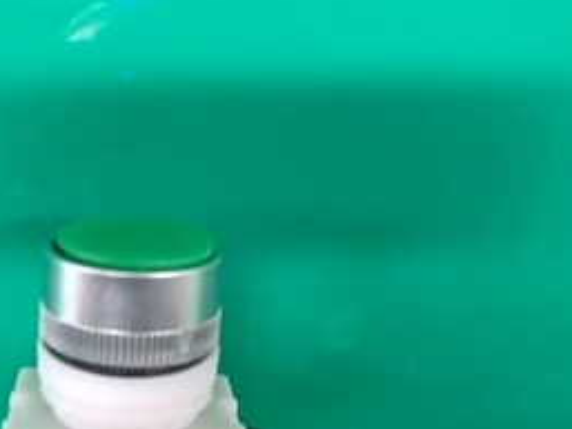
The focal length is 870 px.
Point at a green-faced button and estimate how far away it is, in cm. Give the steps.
Position in the image: (119, 245)
Edges: (56, 245), (214, 245)
Size in pixels = 214 − 56 = 158 px
Real size ≈ 2.3 cm
Depth = focal length × real size / size in pixels = 870 × 2.3 / 158 = 12.7 cm
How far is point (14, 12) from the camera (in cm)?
14.6
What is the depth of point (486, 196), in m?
0.156
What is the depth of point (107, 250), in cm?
12.2
